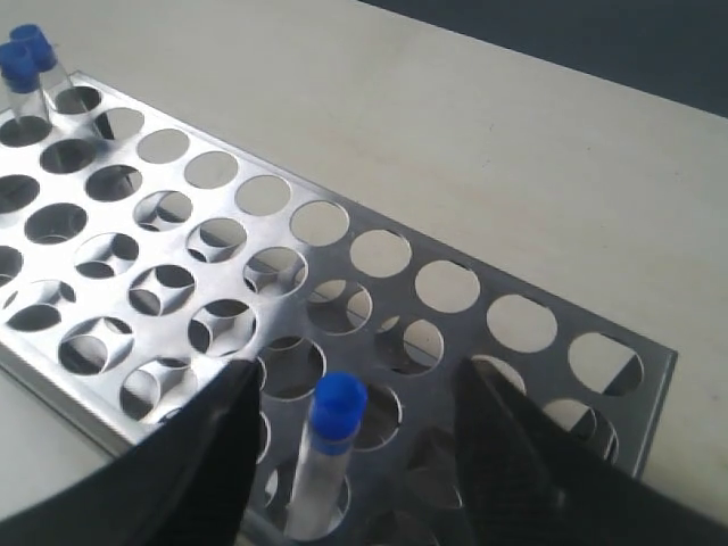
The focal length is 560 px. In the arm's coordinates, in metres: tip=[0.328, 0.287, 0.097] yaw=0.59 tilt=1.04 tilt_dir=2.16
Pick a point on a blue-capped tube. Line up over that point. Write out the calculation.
Blue-capped tube: at (304, 509)
Spot straight below the gripper: (357, 457)
Offset right in the image ≈ -0.013 m
Offset up in the image ≈ -0.013 m
Image right, in the arm's axes = (cos(yaw), sin(yaw)) = (cos(0.59), sin(0.59)) = (0.831, 0.556)
Image up, in the arm's axes = (-sin(yaw), cos(yaw)) = (-0.556, 0.831)
Move = offset right × image right + offset up × image up = -0.013 × (0.831, 0.556) + (-0.013) × (-0.556, 0.831) = (-0.004, -0.018) m
Target = tip + move = (0.328, 0.287) + (-0.004, -0.018) = (0.324, 0.269) m
Distance to move = √((-0.004)² + (-0.018)²) = 0.018 m
Already lined up (within 0.02 m)? 0.018 < 0.02, so yes
